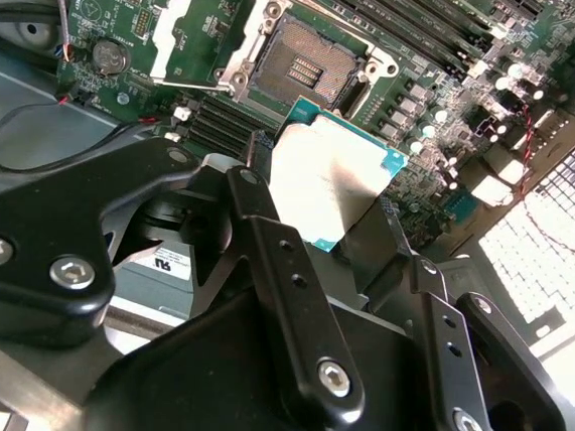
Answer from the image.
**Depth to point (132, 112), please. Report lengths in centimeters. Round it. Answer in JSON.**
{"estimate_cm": 27}

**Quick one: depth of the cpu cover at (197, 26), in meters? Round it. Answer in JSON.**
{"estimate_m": 0.24}

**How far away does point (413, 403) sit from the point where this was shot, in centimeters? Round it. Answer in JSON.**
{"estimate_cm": 8}

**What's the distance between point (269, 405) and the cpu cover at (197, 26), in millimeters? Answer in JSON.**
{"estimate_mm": 235}

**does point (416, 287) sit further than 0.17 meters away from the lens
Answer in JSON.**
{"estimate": false}

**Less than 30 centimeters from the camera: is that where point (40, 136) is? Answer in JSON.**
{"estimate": true}

